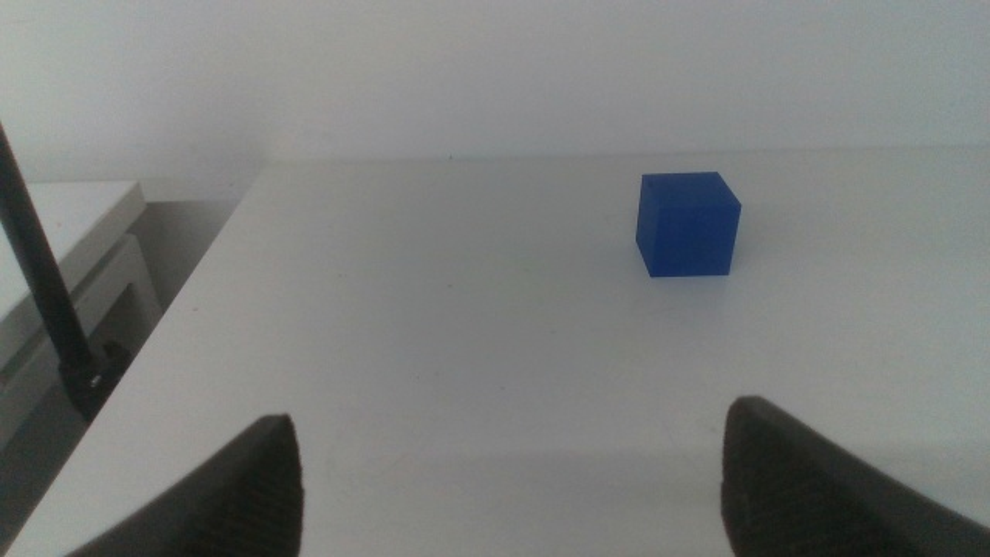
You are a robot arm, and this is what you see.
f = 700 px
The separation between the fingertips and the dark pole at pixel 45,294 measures 430 mm.
